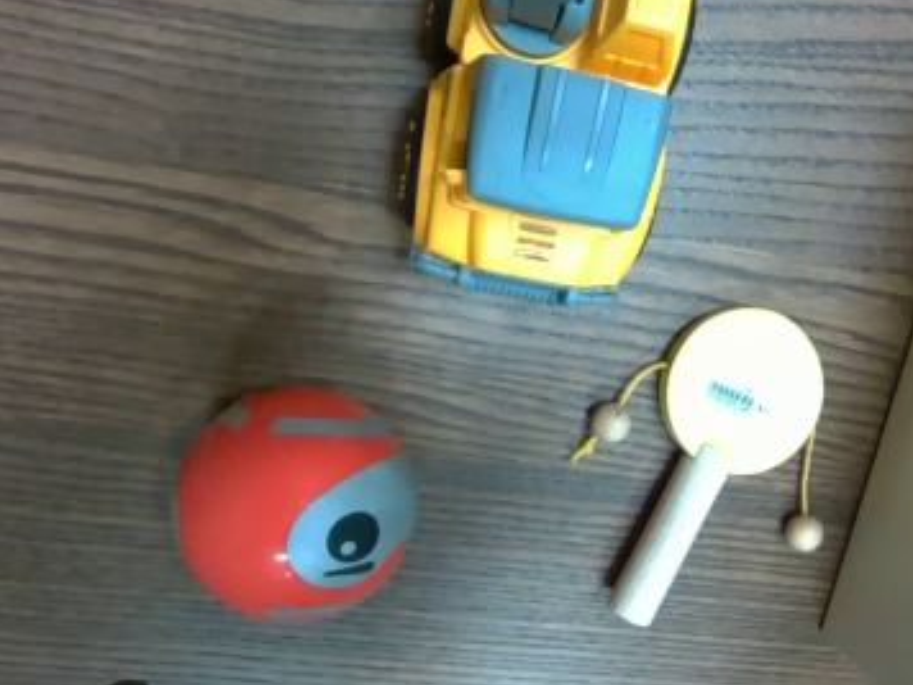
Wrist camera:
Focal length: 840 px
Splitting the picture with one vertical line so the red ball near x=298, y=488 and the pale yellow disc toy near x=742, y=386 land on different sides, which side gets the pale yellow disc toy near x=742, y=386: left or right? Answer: Right
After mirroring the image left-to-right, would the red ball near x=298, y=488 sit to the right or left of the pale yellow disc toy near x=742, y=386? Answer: Right
